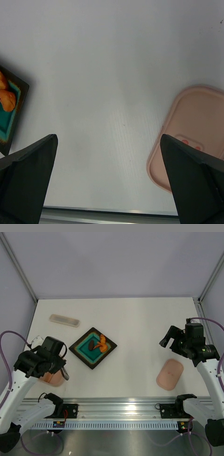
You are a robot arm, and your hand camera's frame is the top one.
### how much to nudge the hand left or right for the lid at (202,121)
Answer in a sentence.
The left/right displacement of the lid at (202,121) relative to the tool tip is 0.145 meters right.

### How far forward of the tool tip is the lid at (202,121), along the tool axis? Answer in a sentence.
Only counting the approach direction, the lid at (202,121) is forward of the fingertip plane by 0.092 meters.

